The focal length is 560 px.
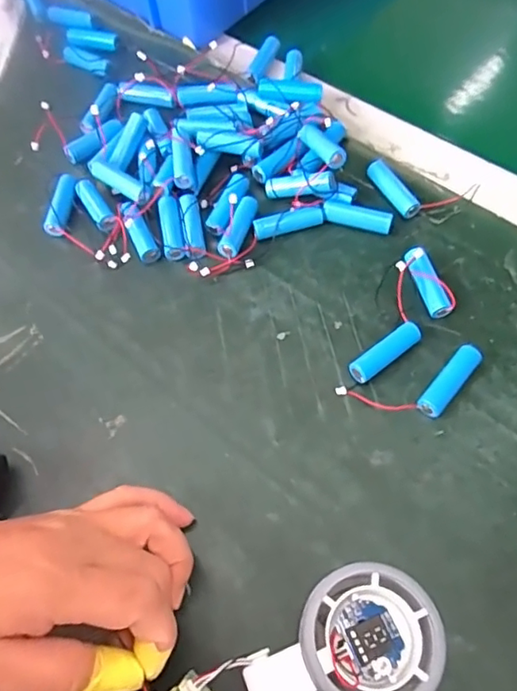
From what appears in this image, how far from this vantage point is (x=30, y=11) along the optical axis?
0.523 meters

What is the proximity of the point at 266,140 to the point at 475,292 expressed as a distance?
0.609 ft

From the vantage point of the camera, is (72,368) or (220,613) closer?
(220,613)

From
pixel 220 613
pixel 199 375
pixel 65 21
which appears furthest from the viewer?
pixel 65 21

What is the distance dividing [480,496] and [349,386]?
3.76 inches

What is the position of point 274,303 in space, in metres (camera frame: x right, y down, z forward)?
(0.011, -0.028, 0.370)

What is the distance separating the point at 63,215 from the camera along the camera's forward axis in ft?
1.335

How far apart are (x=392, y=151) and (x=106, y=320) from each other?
247 millimetres

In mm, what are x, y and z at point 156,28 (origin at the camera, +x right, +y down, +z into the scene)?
(-89, -276, 492)

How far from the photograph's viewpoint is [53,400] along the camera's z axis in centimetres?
34.4

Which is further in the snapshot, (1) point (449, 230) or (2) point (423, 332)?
(1) point (449, 230)

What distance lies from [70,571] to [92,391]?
136 millimetres

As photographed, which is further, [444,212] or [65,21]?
[65,21]

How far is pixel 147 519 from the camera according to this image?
26.8cm

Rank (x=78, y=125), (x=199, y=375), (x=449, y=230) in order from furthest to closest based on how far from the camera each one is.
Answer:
(x=78, y=125), (x=449, y=230), (x=199, y=375)

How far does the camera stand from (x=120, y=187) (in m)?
0.416

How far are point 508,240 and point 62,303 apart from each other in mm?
311

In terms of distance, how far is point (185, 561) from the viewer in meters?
0.268

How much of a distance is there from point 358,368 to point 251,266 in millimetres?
108

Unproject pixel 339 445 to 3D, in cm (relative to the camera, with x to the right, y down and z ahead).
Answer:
(4.7, 5.8, 32.2)

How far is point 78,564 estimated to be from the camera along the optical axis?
0.232 meters

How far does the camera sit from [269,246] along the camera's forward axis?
391mm

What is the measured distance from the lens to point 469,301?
1.201ft
